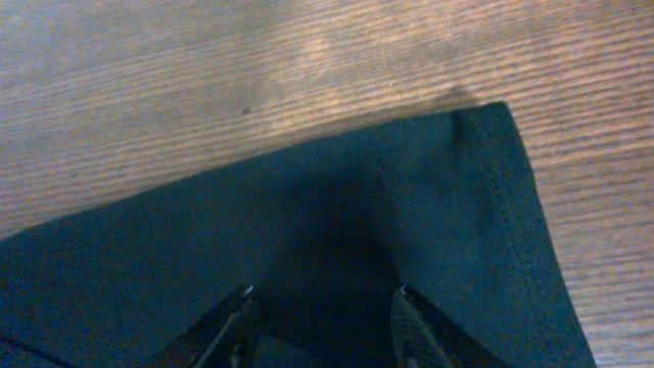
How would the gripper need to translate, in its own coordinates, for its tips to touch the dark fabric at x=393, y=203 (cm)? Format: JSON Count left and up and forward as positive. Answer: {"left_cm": -2.2, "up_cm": 2.2, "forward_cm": 2.1}
